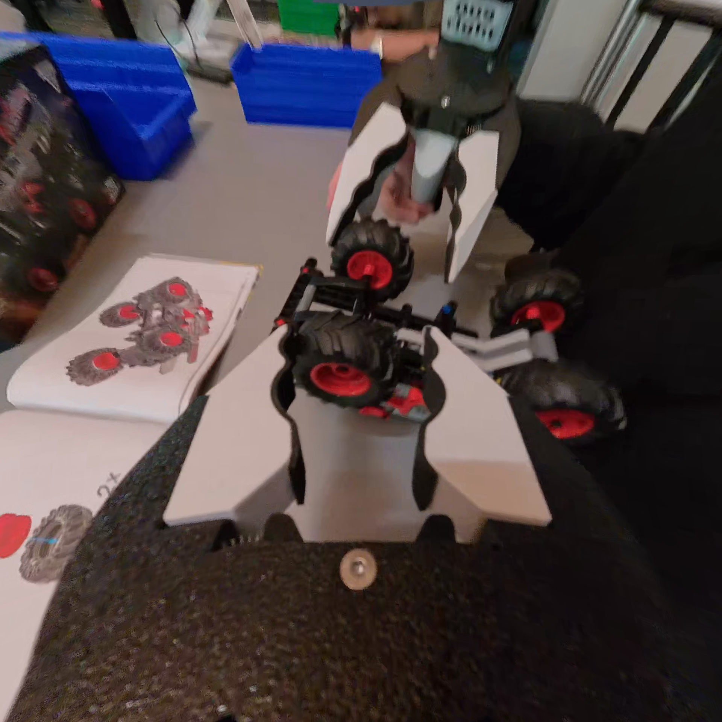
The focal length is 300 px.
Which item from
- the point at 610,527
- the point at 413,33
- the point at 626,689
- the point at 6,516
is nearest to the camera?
the point at 626,689

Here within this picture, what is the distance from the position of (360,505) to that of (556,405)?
0.135 meters

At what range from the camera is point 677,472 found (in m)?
0.174

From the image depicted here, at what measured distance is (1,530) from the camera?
177 millimetres

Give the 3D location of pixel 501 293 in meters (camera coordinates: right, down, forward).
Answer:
(0.084, -0.040, 0.181)

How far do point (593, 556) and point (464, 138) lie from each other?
248mm

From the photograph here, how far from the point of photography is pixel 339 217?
19.4 centimetres

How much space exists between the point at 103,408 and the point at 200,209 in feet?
0.975

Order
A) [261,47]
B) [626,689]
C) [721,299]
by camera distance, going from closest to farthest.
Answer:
[626,689] → [721,299] → [261,47]

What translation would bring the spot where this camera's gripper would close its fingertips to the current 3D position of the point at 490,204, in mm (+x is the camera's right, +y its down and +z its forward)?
(82, -85, 39)

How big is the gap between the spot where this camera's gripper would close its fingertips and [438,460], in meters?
0.091

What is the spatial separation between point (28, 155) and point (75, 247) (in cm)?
8.0

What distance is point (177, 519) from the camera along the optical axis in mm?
61

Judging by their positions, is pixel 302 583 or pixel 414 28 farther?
pixel 414 28

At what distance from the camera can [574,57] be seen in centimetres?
269.7

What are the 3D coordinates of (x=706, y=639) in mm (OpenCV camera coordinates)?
(178, 143, 156)

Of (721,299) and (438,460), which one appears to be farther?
(721,299)

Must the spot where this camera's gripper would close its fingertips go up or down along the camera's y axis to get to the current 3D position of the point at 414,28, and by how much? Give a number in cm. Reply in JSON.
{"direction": "up", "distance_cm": 88.4}

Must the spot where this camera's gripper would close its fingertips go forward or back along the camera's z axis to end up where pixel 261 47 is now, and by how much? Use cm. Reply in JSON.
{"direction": "forward", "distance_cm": 48.3}

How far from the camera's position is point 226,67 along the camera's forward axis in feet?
2.916

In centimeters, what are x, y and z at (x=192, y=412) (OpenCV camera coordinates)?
(-4.8, 1.5, 8.6)

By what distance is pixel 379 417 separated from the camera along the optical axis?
0.785 feet

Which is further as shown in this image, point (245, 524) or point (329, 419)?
point (329, 419)

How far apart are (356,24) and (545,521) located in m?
1.233

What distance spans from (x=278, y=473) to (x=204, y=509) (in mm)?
16

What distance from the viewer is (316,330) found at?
0.428 ft

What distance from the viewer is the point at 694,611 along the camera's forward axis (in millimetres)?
162
